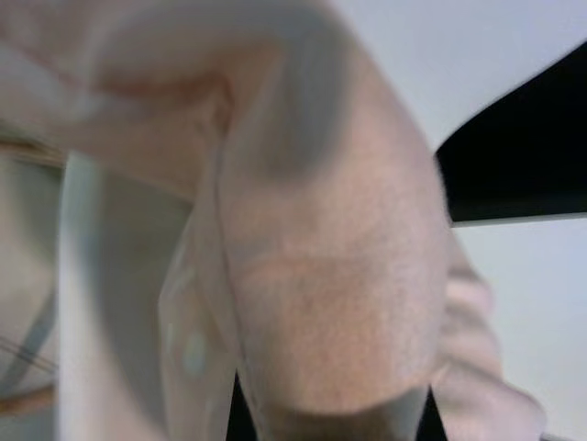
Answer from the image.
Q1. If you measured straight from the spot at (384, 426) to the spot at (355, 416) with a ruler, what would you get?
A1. 0.2 in

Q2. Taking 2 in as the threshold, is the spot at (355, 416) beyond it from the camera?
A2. yes

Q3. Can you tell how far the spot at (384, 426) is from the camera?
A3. 2.6 in

